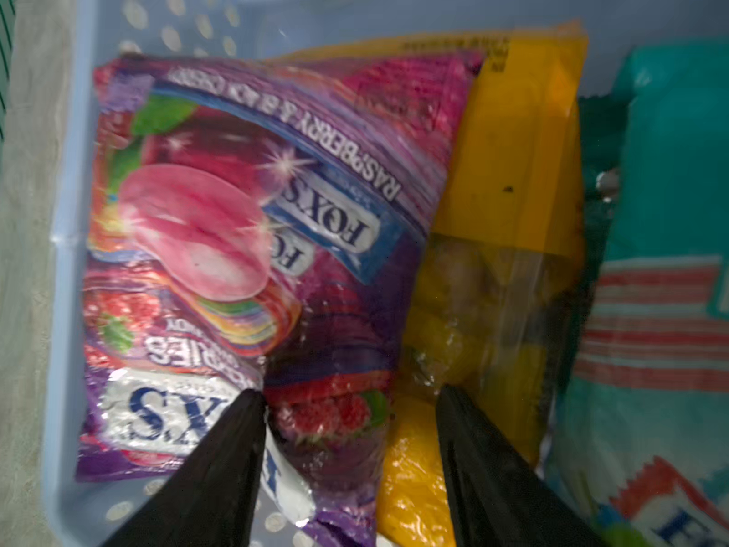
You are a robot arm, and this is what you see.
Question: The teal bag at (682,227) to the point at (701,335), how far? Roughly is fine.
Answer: 0.02 m

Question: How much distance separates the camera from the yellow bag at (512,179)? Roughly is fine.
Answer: 0.10 m

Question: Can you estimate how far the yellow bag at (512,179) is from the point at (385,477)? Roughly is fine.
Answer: 0.09 m

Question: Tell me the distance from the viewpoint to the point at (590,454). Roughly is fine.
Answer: 0.08 m

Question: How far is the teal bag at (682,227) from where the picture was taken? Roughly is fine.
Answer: 0.08 m

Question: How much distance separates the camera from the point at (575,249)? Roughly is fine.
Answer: 0.10 m

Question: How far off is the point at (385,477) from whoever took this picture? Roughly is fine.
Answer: 0.10 m

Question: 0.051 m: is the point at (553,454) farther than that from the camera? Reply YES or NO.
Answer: YES

